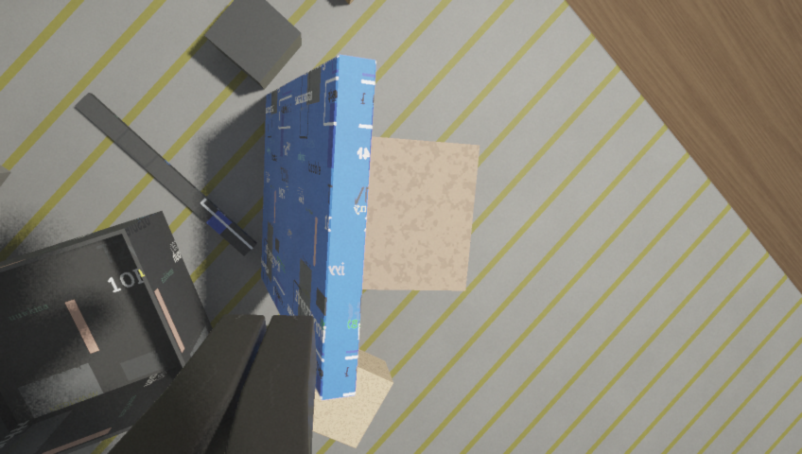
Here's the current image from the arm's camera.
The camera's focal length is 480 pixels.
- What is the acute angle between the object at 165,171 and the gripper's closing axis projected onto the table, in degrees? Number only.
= 45
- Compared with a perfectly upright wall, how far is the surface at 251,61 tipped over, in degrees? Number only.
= 90
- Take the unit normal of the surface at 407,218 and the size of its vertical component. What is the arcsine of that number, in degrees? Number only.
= 90
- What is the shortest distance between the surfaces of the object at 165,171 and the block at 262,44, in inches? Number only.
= 2.4
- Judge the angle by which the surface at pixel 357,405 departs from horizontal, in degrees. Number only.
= 0
